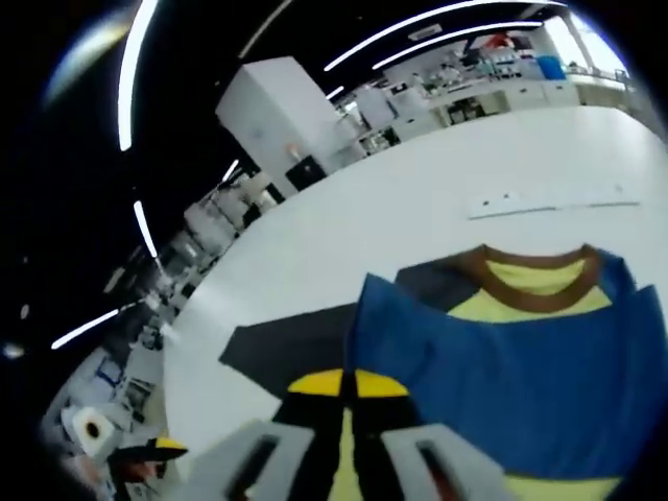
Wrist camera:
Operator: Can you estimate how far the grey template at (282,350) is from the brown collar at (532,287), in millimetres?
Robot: 300 millimetres.
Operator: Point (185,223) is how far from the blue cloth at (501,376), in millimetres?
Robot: 6213 millimetres.
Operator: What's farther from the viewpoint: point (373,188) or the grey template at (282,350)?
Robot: Point (373,188).
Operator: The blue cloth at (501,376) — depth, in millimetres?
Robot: 107 millimetres.
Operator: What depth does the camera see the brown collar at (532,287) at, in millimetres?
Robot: 135 millimetres.
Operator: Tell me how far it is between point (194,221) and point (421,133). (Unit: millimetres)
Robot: 5509 millimetres.
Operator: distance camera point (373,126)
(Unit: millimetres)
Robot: 1912 millimetres.
